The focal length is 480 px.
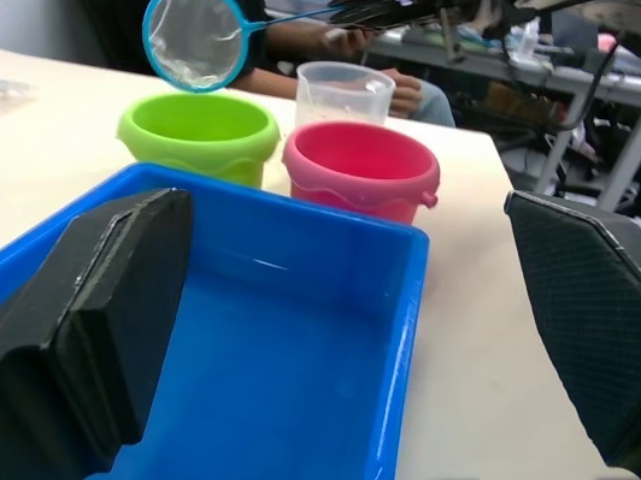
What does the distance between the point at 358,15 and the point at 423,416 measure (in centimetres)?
28.8

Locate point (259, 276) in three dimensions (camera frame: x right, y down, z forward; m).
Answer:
(-0.041, 0.024, 0.317)

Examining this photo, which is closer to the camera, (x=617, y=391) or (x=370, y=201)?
(x=617, y=391)

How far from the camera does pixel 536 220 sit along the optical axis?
88mm

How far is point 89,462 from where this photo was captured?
0.07 metres

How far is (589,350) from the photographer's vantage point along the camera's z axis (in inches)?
2.84

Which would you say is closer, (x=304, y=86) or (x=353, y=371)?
(x=353, y=371)

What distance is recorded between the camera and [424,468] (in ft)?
0.77

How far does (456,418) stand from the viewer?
26.4 centimetres

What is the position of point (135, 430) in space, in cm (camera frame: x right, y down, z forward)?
(-2.7, 2.8, 6.9)

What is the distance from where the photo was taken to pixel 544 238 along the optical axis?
8.5cm

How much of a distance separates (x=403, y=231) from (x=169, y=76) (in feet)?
0.71

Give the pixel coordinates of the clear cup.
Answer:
[346,90]

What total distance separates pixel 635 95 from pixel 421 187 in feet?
3.41

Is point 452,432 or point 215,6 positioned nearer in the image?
point 452,432

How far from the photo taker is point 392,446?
160mm

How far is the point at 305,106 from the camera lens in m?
0.41

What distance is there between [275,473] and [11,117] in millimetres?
545
